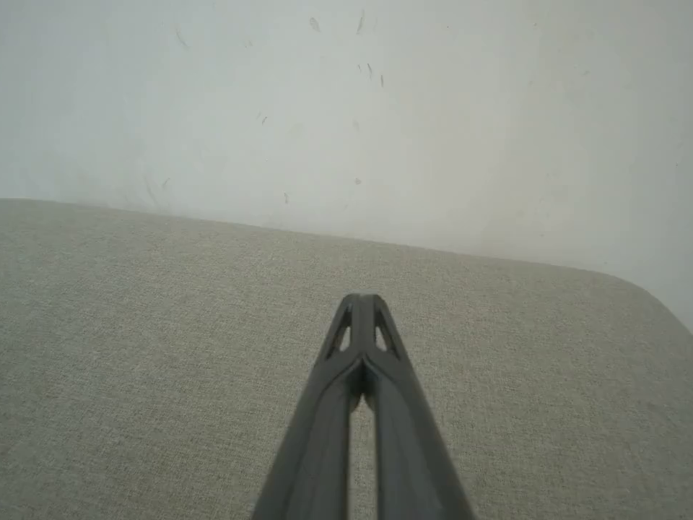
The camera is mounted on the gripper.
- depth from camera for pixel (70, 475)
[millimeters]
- 219 mm
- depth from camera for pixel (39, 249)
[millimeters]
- 416 mm
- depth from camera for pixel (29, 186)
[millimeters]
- 723 mm
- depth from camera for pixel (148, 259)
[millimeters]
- 405 mm
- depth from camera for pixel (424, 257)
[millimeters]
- 462 mm
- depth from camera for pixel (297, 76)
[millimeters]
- 515 mm
